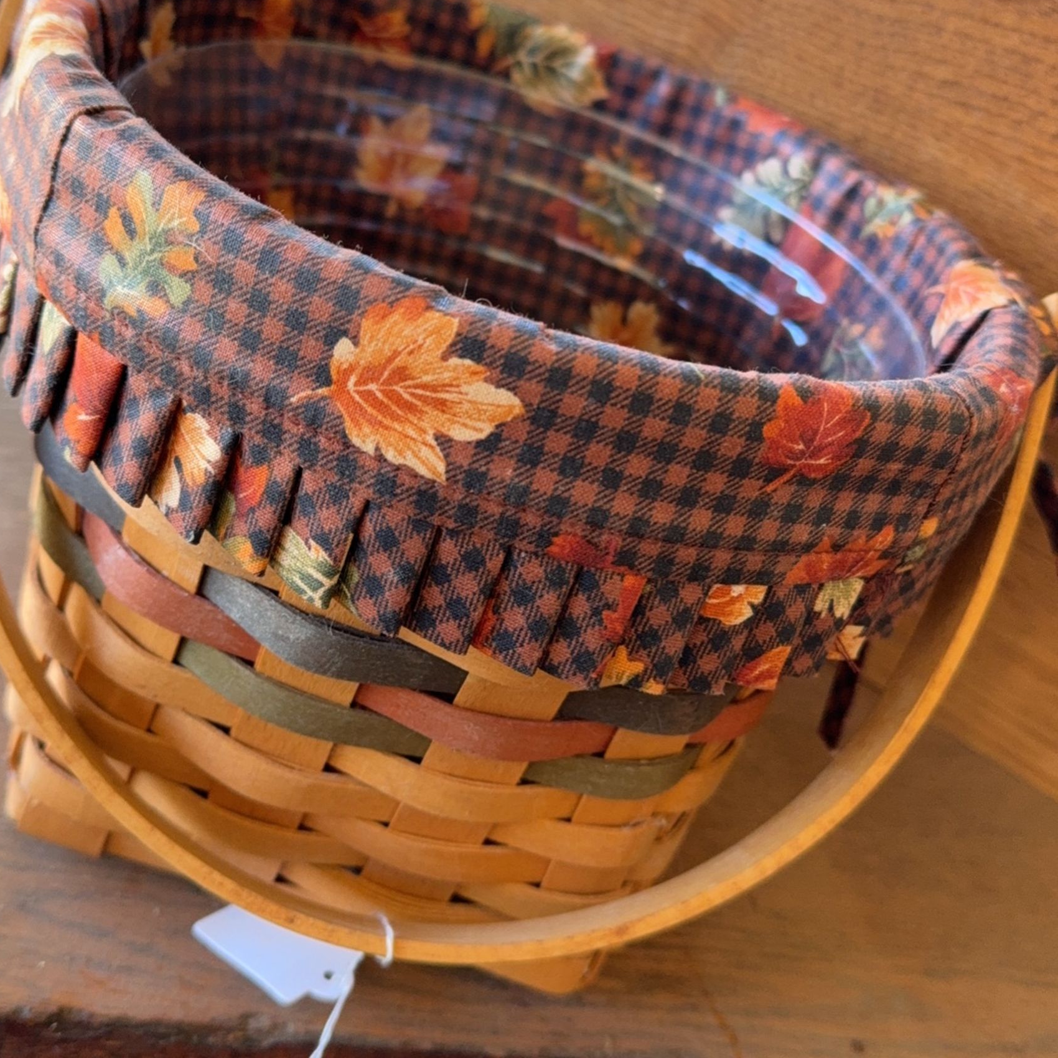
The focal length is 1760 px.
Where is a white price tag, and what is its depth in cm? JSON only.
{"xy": [278, 956], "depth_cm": 41.5}
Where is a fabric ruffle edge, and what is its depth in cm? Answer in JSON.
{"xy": [381, 541], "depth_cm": 32.6}
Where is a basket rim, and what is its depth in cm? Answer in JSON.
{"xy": [505, 348], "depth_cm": 31.0}
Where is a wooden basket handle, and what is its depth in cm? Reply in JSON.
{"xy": [338, 925], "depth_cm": 38.6}
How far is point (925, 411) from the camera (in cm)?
33.0
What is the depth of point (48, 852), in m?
0.429
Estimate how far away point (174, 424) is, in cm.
33.4
